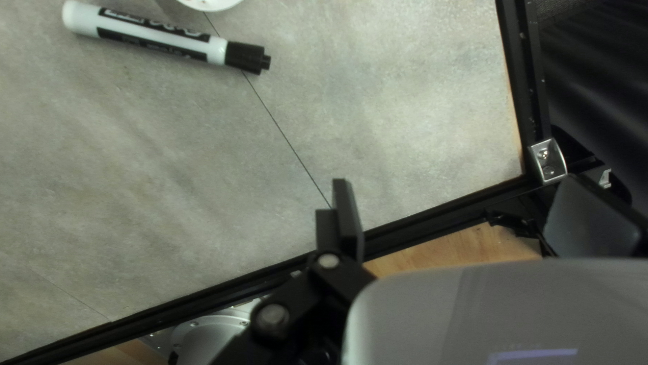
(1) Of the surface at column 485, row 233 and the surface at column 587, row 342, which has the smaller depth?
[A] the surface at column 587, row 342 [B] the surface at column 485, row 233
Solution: A
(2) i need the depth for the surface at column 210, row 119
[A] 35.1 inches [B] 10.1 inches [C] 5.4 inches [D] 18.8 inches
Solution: B
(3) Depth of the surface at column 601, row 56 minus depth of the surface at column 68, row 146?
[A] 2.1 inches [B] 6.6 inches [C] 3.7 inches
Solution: C
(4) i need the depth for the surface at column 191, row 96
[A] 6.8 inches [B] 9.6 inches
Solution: B
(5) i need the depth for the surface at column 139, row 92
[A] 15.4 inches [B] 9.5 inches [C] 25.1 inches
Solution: B
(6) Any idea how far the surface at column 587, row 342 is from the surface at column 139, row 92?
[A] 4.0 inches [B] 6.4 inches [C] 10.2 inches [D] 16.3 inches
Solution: C
